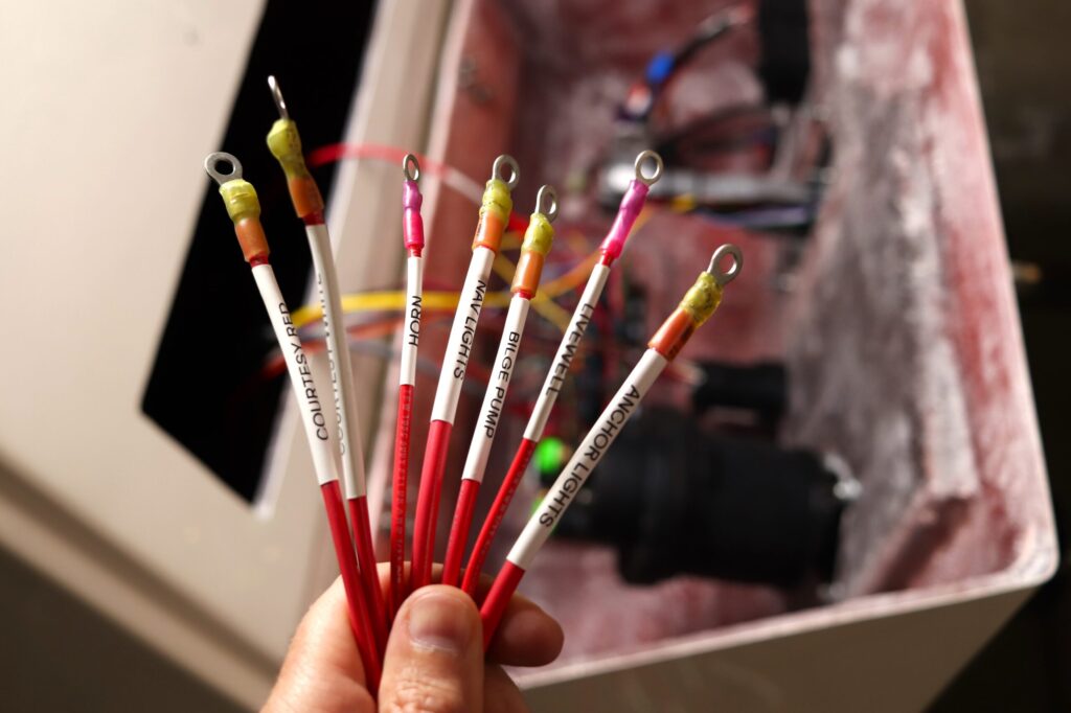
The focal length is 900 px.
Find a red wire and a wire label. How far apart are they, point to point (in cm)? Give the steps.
Red wire: pixel (400, 497), depth ≈ 20.4 cm
Wire label: pixel (589, 455), depth ≈ 19.9 cm
Offset in the image plane ≈ 4.4 cm
Depth offset = 20.4 − 19.9 = 0.5 cm
Distance = √(offset in the image plane² + depth offset²) = √(4.4² + 0.5²) = 4.4 cm
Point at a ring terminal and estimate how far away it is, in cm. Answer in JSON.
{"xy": [293, 159], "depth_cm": 18.6}
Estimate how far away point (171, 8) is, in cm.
30.3
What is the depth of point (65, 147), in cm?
26.7
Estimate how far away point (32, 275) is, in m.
0.255
